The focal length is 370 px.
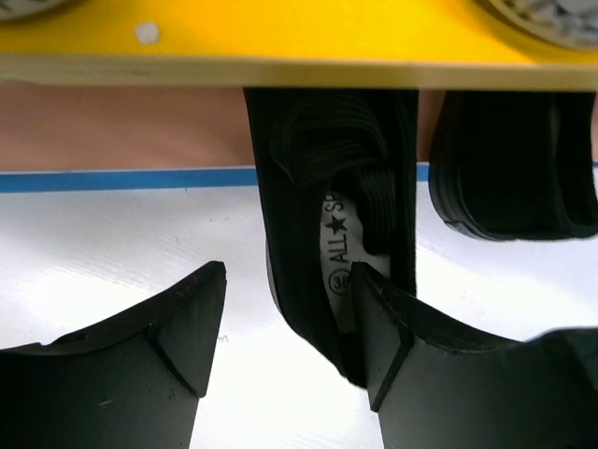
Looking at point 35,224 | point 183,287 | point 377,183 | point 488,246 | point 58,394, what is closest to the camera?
point 58,394

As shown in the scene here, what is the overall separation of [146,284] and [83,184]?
9.9 centimetres

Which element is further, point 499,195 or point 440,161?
point 440,161

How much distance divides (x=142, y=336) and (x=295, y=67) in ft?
0.203

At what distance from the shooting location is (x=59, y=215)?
30.8cm

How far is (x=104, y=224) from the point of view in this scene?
0.313 meters

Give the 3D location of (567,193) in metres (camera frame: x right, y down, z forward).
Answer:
(0.115, -0.016, 0.156)

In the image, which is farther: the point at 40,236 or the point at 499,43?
the point at 40,236

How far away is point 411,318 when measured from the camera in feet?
0.285

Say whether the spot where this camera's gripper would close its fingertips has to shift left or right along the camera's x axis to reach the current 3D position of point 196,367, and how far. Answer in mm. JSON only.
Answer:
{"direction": "left", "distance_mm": 27}

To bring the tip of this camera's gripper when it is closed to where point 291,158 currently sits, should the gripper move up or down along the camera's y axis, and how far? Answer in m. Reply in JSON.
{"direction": "up", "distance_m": 0.042}

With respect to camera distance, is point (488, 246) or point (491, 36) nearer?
point (491, 36)

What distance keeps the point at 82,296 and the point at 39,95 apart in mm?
196

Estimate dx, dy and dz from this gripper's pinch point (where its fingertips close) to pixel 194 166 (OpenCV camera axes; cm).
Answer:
(-4.9, -4.8, 3.7)

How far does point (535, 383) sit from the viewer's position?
3.9cm

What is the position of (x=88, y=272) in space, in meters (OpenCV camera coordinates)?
(-0.184, 0.037, 0.313)

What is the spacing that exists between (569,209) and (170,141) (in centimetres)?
18.4

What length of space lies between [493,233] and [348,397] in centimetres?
23.9

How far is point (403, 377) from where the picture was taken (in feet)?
0.258

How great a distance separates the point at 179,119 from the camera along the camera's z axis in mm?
182

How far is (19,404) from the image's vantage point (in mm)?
47

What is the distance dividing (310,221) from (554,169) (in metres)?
0.099

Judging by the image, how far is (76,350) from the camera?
2.52 inches

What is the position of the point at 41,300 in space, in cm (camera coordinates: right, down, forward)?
(-22.1, 6.0, 30.8)

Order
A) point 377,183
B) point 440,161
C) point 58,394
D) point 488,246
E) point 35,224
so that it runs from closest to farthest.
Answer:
point 58,394
point 377,183
point 440,161
point 35,224
point 488,246

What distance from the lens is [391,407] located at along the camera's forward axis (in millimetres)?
90

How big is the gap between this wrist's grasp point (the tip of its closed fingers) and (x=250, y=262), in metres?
0.187
